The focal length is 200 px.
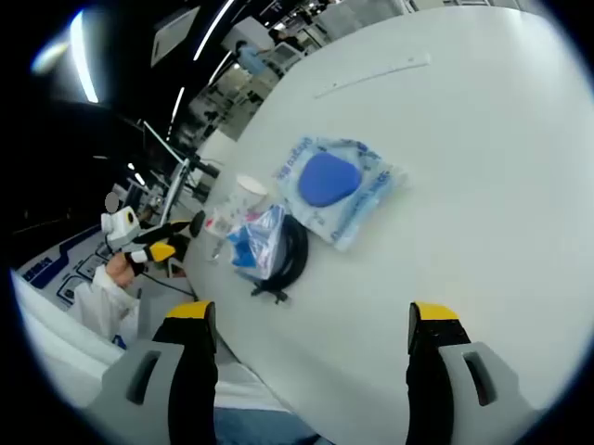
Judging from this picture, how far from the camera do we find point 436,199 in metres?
0.157

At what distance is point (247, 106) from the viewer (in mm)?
4242

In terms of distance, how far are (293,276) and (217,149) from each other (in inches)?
84.00

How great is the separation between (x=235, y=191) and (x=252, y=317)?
208 mm

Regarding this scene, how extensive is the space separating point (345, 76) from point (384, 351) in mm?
533

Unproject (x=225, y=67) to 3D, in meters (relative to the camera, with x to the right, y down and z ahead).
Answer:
(-2.170, -3.897, 3.663)

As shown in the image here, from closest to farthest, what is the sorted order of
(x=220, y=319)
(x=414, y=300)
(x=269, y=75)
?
(x=414, y=300)
(x=220, y=319)
(x=269, y=75)

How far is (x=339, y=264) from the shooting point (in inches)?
7.96

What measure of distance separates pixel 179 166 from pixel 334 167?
0.669 metres

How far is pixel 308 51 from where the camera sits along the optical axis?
7.245 feet

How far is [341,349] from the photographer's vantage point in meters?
0.155

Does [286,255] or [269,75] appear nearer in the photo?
[286,255]

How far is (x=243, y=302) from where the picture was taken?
281 millimetres

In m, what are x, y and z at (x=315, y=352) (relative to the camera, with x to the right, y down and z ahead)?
(0.007, 0.142, 0.170)

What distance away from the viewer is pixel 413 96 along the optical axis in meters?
0.223

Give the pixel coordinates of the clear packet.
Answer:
(329, 181)

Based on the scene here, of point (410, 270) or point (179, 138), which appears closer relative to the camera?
point (410, 270)

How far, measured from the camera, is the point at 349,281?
18.5 centimetres
